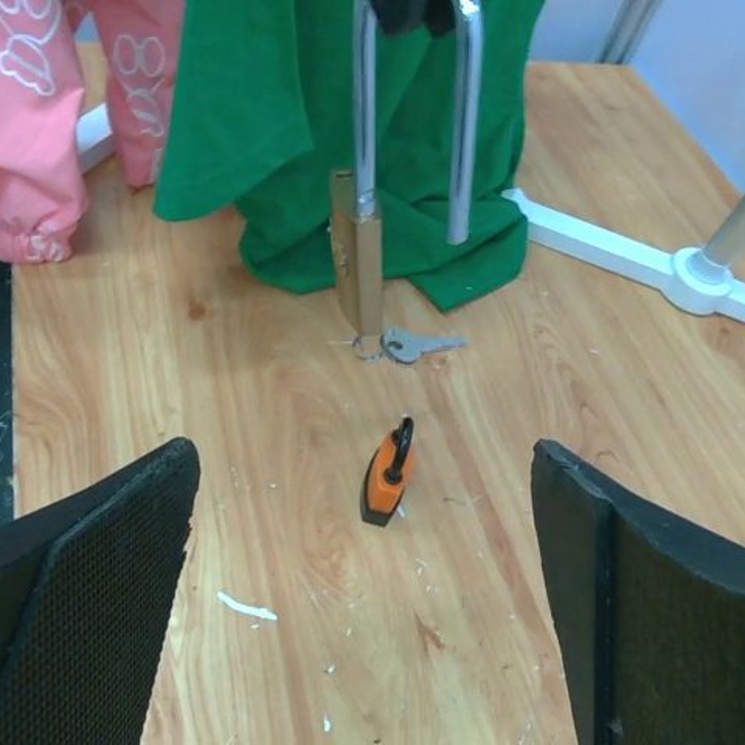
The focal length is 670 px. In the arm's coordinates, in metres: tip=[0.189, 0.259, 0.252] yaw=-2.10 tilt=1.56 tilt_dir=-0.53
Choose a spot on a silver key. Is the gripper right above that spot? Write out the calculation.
Silver key: at (412, 345)
Going straight down, the gripper lands at: (257, 708)
Gap right in the picture: about 0.078 m
Gap up in the picture: about 0.246 m
Picture right, in the arm's axes = (cos(yaw), sin(yaw)) = (cos(-2.10), sin(-2.10)) = (-0.505, -0.863)
Picture up, in the arm's axes = (-sin(yaw), cos(yaw)) = (0.863, -0.505)
Move = gap right * picture right + gap up * picture up = 0.078 * (-0.505, -0.863) + 0.246 * (0.863, -0.505) = (0.173, -0.192) m
Target = tip + move = (0.189, 0.259) + (0.173, -0.192) = (0.362, 0.067) m
Distance to move = sqrt(0.173^2 + (-0.192)^2) = 0.258 m
Lined up (within 0.02 m)? 0.258 >= 0.02, so no
